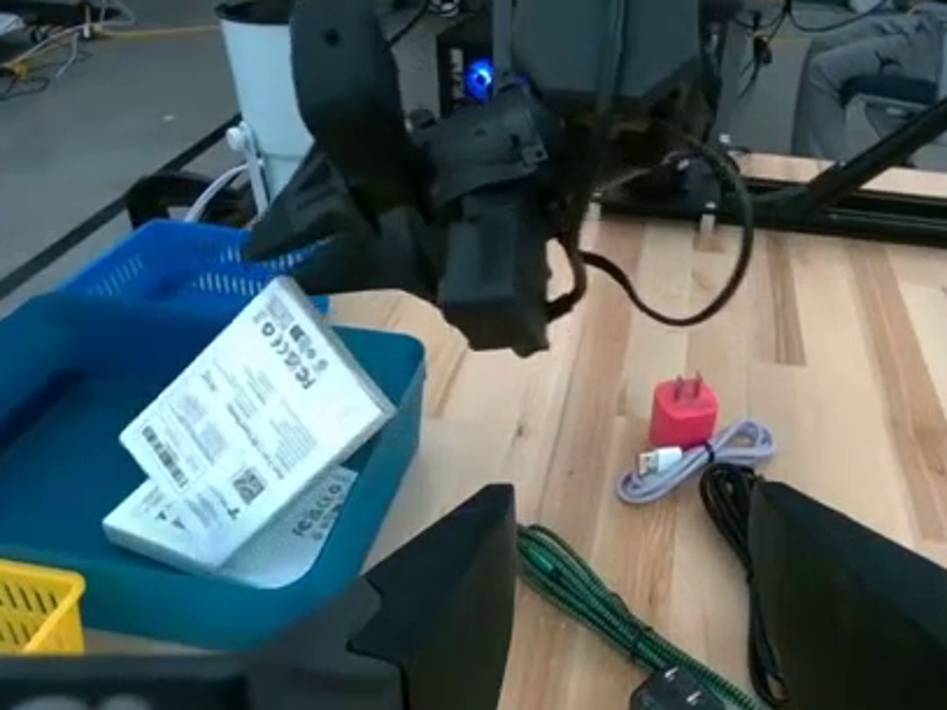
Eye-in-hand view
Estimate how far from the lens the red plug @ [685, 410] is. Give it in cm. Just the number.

45

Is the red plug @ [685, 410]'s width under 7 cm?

Yep.

